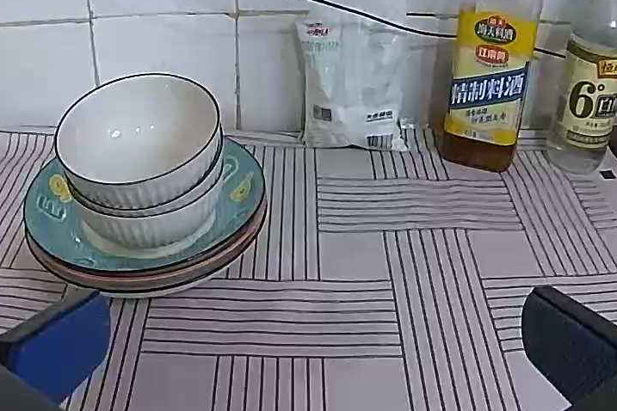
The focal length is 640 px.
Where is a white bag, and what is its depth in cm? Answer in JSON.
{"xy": [354, 60], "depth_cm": 61.4}
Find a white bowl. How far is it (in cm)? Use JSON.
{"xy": [138, 138], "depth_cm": 48.5}
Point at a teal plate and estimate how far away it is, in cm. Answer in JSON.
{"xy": [47, 211], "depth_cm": 50.4}
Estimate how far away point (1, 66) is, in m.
0.649
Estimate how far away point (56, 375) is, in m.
0.106
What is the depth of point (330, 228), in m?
0.550
